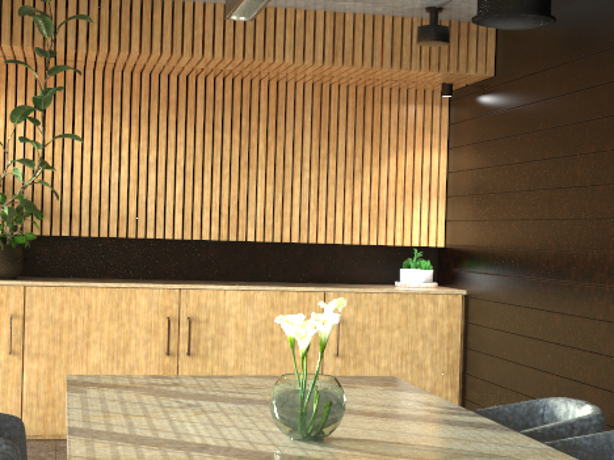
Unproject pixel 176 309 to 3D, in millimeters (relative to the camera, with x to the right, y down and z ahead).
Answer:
(-1070, 657, 9543)

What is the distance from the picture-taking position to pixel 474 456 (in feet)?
13.8

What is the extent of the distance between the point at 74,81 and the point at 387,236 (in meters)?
3.09

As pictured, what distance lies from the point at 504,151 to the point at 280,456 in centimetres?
564

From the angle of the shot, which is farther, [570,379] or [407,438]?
[570,379]

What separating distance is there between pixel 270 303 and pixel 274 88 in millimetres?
1967

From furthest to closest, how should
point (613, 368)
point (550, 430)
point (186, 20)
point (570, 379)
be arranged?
point (186, 20) > point (570, 379) > point (613, 368) > point (550, 430)

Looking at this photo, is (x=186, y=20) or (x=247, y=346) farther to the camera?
(x=247, y=346)

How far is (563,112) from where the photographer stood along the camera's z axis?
8207mm

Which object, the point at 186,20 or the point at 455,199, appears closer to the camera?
the point at 186,20

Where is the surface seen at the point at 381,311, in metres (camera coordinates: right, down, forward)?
(0.63, 0.69, 9.90)

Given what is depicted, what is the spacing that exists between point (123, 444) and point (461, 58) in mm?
6007

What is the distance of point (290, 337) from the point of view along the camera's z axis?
176 inches

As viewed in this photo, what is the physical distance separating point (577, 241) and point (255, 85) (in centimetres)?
358

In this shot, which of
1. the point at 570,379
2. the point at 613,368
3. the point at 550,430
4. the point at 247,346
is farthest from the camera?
the point at 247,346

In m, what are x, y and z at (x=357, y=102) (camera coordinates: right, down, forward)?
(0.46, -1.14, 10.48)

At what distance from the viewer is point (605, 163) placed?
754cm

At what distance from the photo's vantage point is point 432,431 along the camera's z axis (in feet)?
15.5

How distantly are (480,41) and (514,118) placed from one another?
0.83m

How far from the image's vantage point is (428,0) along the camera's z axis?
28.6ft

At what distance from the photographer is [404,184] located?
10.6 m

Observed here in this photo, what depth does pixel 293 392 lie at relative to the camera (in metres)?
4.35

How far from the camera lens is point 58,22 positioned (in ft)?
29.0
